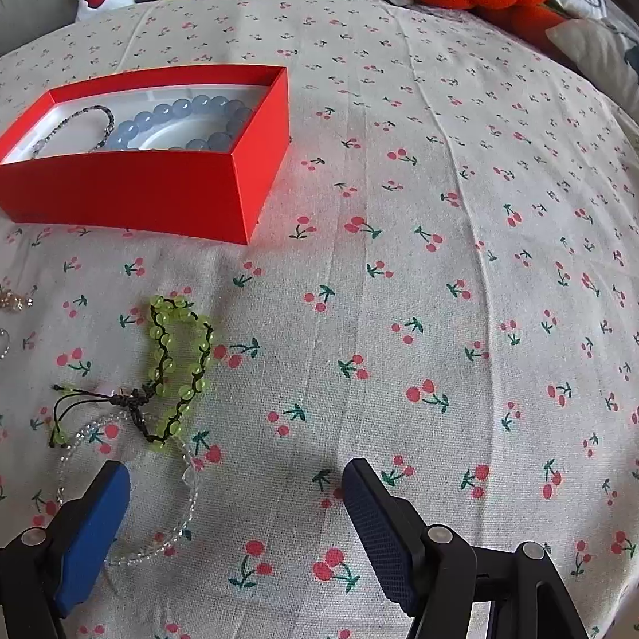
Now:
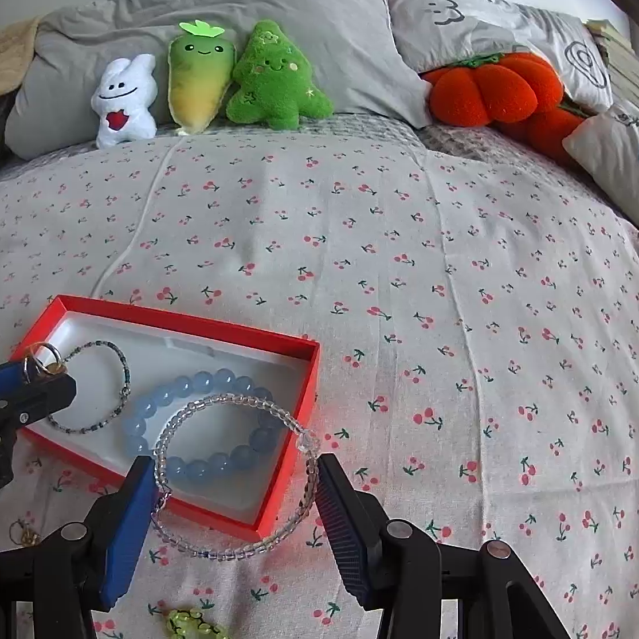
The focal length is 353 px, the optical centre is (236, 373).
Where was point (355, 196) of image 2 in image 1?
[326, 27]
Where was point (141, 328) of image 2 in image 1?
[125, 92]
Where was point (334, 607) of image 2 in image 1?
[327, 292]
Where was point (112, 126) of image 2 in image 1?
[91, 5]
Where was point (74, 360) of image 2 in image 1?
[61, 131]
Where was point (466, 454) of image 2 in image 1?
[445, 186]
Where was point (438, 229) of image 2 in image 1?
[406, 53]
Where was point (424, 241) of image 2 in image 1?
[392, 59]
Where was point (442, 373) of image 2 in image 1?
[412, 131]
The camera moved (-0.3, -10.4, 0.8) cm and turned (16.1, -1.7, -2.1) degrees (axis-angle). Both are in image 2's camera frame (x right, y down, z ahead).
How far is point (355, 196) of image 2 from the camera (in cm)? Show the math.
Same point in image 1: (326, 27)
Lens distortion: too large to triangulate
Depth ≈ 29.2 cm
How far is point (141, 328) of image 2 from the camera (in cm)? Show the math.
Same point in image 1: (125, 92)
Lens distortion: too large to triangulate
Depth ≈ 20.5 cm
